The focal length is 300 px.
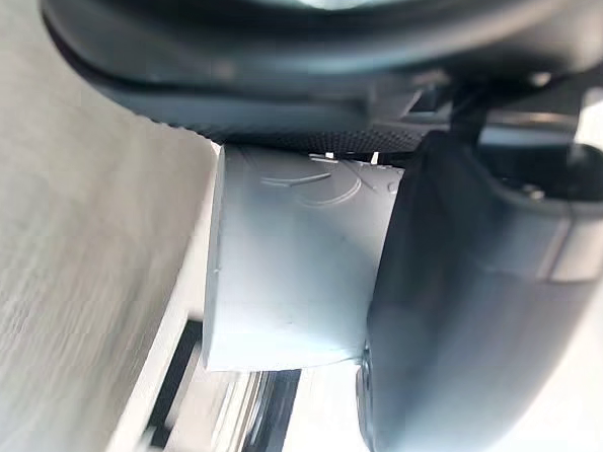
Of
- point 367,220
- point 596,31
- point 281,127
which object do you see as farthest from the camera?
point 367,220

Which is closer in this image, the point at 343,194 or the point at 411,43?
the point at 411,43

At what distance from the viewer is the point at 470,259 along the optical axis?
4.4cm

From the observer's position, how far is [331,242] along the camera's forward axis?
0.079m

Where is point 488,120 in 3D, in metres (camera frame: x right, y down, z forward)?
(0.027, -0.015, 0.042)

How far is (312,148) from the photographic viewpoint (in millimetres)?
83

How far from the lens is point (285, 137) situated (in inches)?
2.82

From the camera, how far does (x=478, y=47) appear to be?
0.040 meters

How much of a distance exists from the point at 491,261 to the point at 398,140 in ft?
0.126

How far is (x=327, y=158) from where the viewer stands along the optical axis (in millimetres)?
90

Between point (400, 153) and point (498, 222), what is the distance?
5.5 centimetres

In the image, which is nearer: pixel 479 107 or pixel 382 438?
pixel 479 107

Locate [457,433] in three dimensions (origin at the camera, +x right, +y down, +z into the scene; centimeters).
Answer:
(3.2, 4.2, 5.8)

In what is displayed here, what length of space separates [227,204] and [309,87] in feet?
0.131

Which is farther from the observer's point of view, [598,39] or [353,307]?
[353,307]

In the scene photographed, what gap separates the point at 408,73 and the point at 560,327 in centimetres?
4.6

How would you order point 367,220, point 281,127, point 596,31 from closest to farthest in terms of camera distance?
point 596,31
point 281,127
point 367,220

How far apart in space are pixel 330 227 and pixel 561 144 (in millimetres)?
50

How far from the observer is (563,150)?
1.72 inches

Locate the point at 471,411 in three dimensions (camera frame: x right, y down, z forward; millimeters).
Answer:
(33, 36, 55)

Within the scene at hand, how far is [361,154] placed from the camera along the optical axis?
0.092 m

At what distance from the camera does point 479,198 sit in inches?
1.65
